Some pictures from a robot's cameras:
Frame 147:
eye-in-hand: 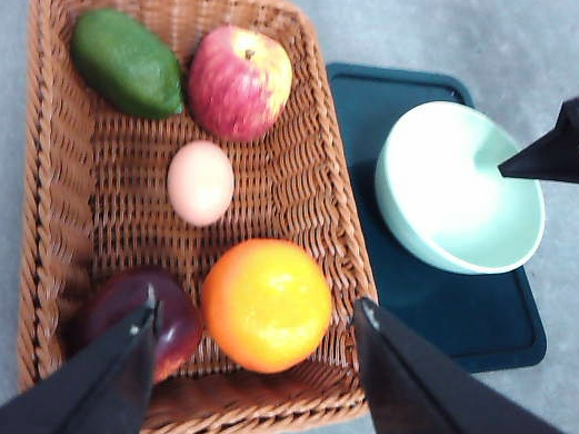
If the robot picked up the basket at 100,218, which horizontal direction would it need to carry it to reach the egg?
right
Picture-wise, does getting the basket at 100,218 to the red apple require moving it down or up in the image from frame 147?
up
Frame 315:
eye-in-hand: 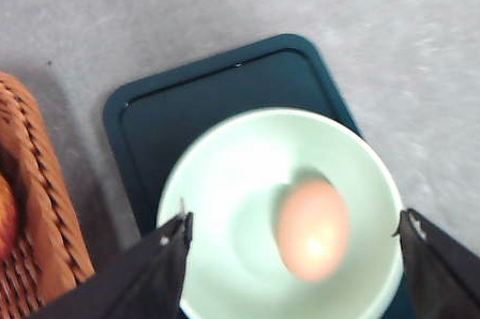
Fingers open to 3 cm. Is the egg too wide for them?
Yes
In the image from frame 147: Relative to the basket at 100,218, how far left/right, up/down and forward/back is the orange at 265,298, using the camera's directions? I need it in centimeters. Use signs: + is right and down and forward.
[10.8, 4.2, -5.0]
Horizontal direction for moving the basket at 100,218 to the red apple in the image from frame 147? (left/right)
right
